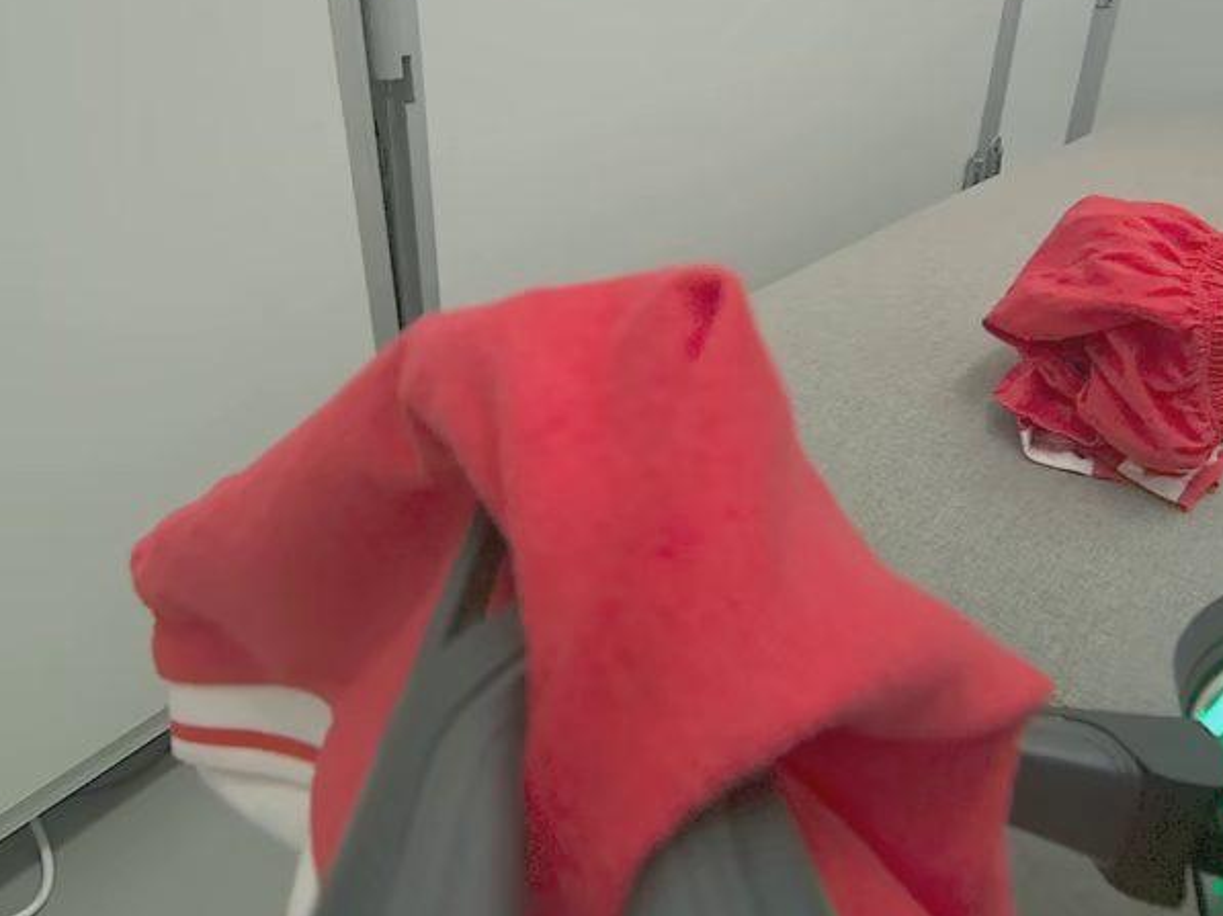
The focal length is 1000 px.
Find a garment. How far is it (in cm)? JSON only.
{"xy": [1140, 308], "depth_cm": 43.3}
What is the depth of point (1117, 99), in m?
1.379
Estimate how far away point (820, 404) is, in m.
0.556
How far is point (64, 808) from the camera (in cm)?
75.8
